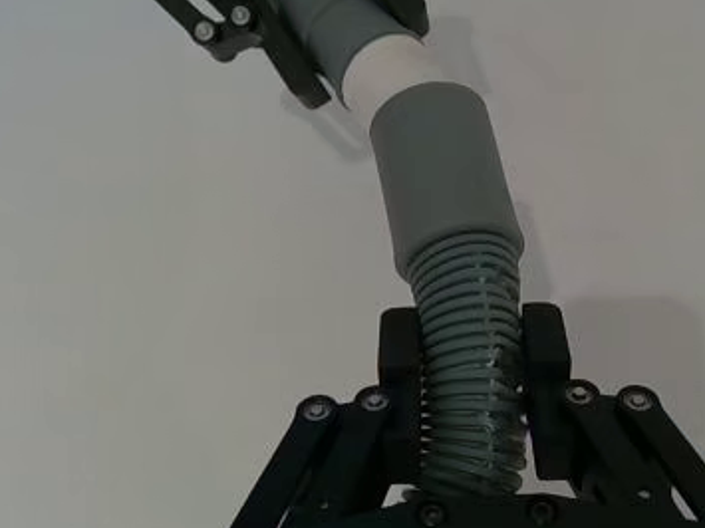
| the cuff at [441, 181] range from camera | 174 millimeters |
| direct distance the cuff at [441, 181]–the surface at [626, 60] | 261 millimeters |
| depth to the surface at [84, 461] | 296 millimeters |
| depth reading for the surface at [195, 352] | 318 millimeters |
